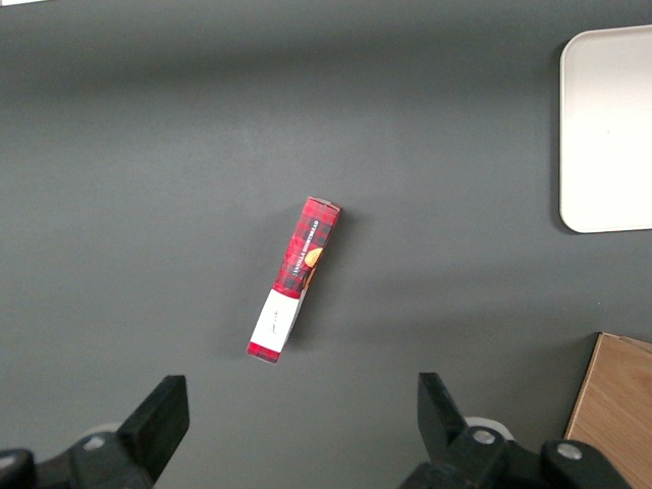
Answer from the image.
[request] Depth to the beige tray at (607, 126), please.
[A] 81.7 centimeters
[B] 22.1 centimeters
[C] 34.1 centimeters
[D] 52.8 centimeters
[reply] D
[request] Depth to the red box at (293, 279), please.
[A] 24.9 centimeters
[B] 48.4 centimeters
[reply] B
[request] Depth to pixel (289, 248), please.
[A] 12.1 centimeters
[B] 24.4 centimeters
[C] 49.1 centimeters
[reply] C
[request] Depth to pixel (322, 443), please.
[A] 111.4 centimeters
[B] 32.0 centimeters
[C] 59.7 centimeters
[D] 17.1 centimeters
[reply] C
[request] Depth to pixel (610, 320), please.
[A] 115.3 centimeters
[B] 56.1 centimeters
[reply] B
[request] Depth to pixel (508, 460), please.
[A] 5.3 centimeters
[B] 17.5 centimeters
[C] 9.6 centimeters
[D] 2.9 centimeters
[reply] C
